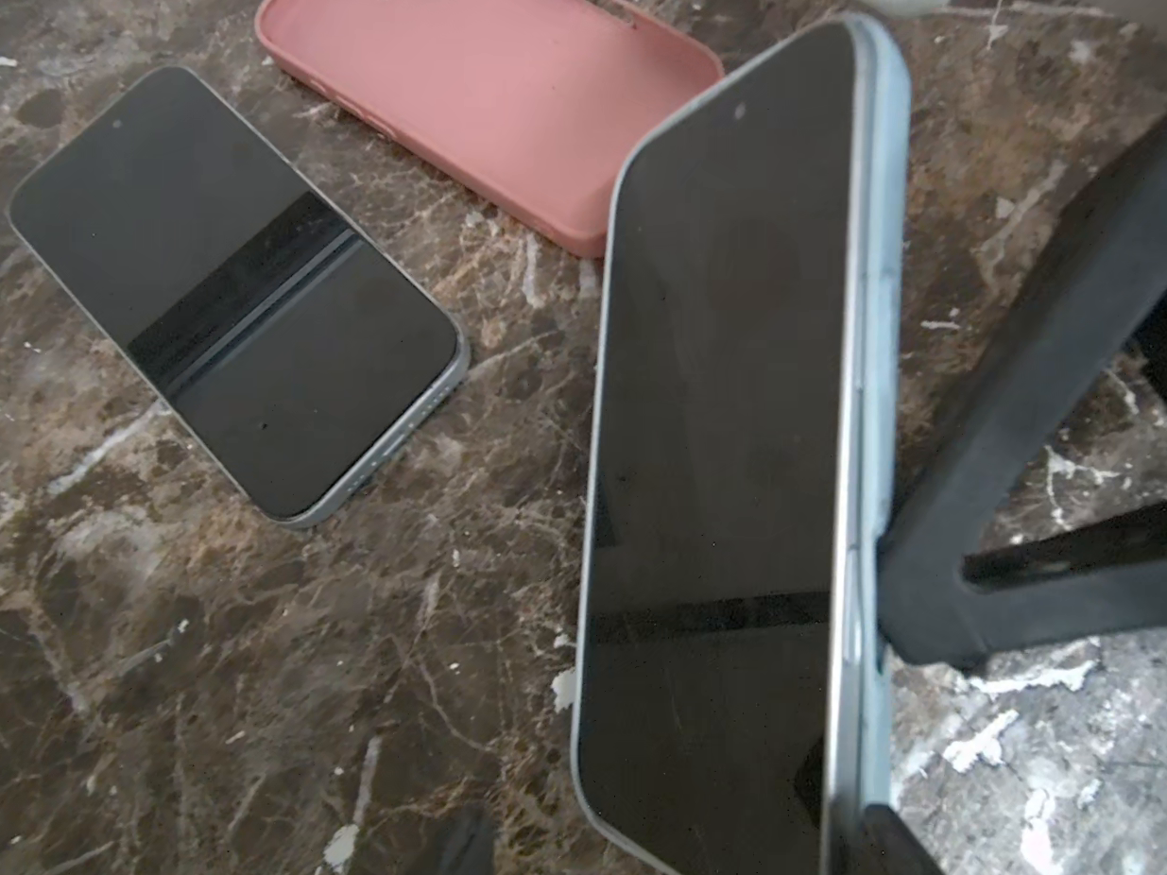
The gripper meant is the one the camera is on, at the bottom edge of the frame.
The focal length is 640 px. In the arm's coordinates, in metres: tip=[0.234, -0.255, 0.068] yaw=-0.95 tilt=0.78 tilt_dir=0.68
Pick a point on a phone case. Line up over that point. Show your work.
Phone case: pixel (503, 68)
Going straight down, the gripper lands at: (670, 826)
Offset right in the image ≈ -0.054 m
Offset up in the image ≈ 0.205 m
Image right, in the arm's axes = (cos(yaw), sin(yaw)) = (cos(-0.95), sin(-0.95)) = (0.582, -0.813)
Image up, in the arm's axes = (-sin(yaw), cos(yaw)) = (0.813, 0.582)
Move = offset right · image right + offset up · image up = -0.054 · (0.582, -0.813) + 0.205 · (0.813, 0.582) = (0.135, 0.163) m
Goal = tip + move = (0.234, -0.255) + (0.135, 0.163) = (0.369, -0.092) m
Distance to move = √(0.135² + 0.163²) = 0.212 m
Lined up to begin with (within 0.02 m)? 0.212 ≥ 0.02, so no
